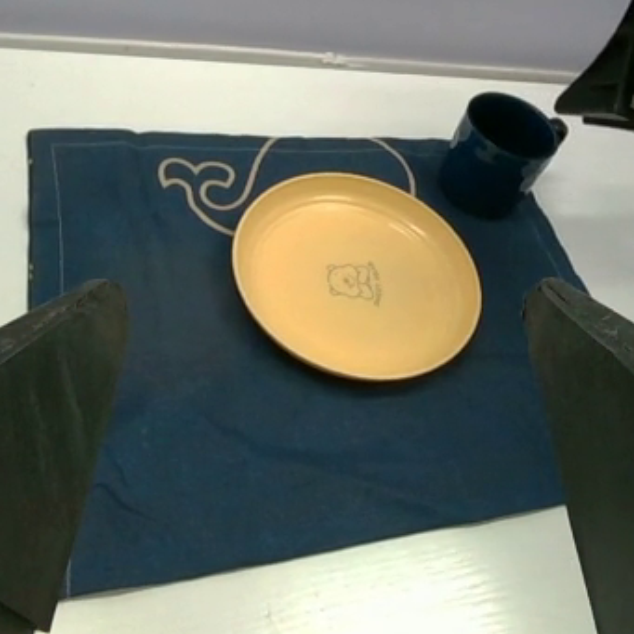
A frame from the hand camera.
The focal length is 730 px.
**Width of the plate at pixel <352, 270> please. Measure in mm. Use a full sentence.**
From the image, the width of the plate at pixel <352, 270> is estimated at 199 mm.

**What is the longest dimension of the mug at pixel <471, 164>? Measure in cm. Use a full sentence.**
The physical length of the mug at pixel <471, 164> comes to roughly 11.6 cm.

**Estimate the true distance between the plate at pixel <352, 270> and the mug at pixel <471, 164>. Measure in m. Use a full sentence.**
The 3D distance between the plate at pixel <352, 270> and the mug at pixel <471, 164> comes to 0.148 m.

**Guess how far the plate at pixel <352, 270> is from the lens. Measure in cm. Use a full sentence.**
The estimated depth of the plate at pixel <352, 270> from the camera is 58.5 cm.

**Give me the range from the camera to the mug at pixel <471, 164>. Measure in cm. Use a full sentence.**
Relative to the camera, the mug at pixel <471, 164> sits at a depth of 64.2 cm.

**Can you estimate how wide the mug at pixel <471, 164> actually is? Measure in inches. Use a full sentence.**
The span of the mug at pixel <471, 164> from edge to edge is 3.2 in.

